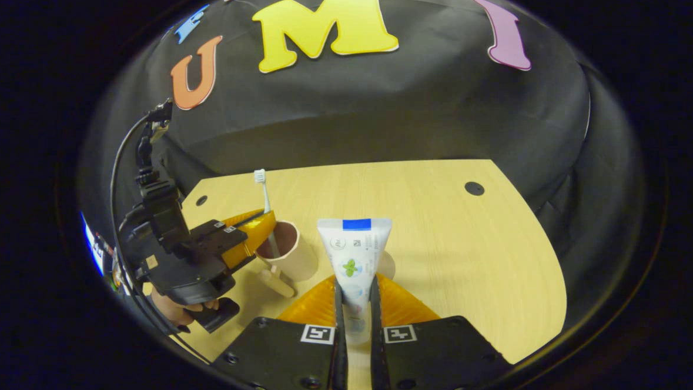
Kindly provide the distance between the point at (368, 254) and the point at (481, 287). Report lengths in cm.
Roughly 26.7 cm in a straight line.

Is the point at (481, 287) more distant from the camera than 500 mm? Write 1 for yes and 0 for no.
0

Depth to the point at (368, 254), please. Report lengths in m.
That's 0.124 m.

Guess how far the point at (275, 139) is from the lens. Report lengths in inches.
Estimated at 19.9 in.

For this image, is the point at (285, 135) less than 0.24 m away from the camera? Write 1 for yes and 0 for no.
0

